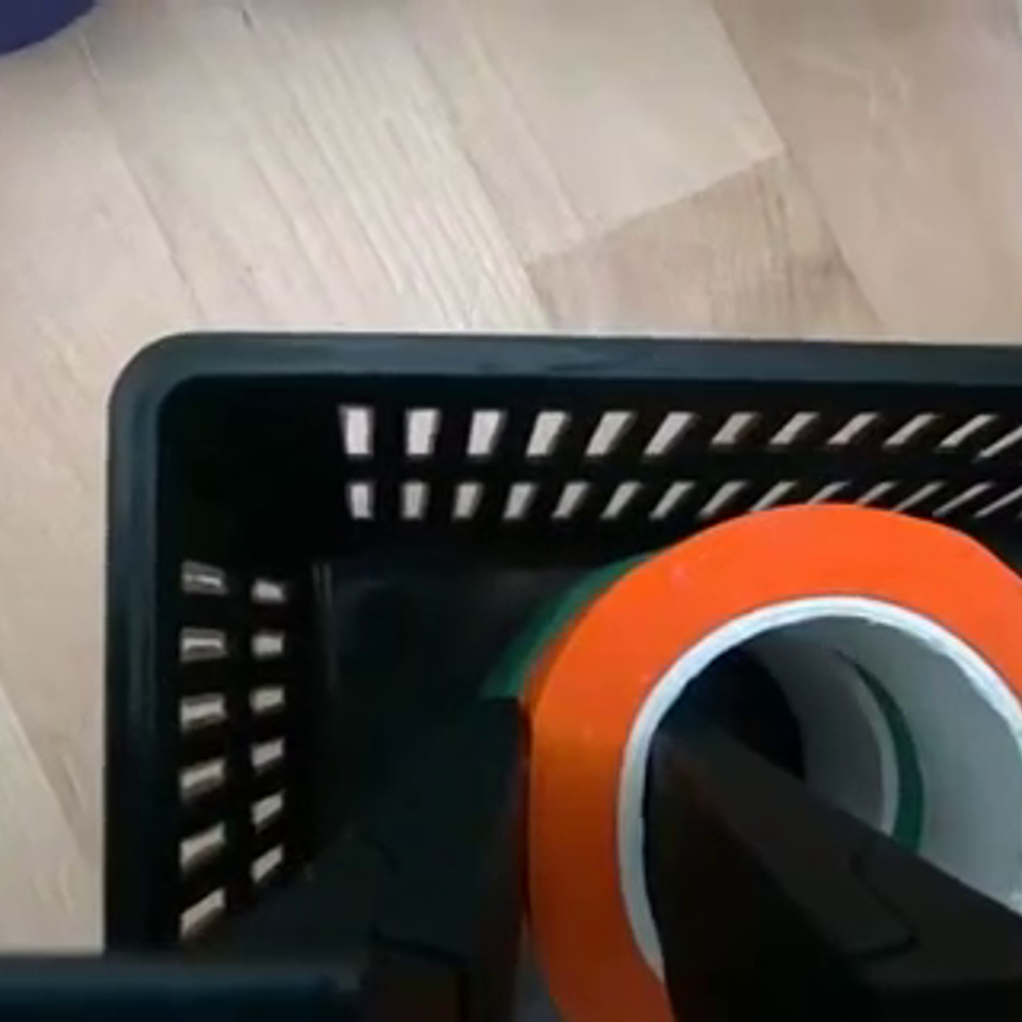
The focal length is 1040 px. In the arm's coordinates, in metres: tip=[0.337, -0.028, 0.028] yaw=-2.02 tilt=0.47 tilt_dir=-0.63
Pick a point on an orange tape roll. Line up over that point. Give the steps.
Orange tape roll: pixel (863, 586)
Spot straight below the gripper: (595, 750)
Offset right in the image ~ 0.022 m
Offset up in the image ~ 0.016 m
Image right, in the arm's axes = (cos(yaw), sin(yaw)) = (cos(-2.02), sin(-2.02)) = (-0.434, -0.901)
Image up, in the arm's axes = (-sin(yaw), cos(yaw)) = (0.901, -0.434)
Move = offset right * image right + offset up * image up = 0.022 * (-0.434, -0.901) + 0.016 * (0.901, -0.434) = (0.005, -0.027) m
New position = tip + move = (0.337, -0.028) + (0.005, -0.027) = (0.342, -0.055) m
Distance to move = sqrt(0.005**2 + (-0.027)**2) = 0.027 m
Lined up before the move (within 0.02 m)? 0.027 >= 0.02, so no
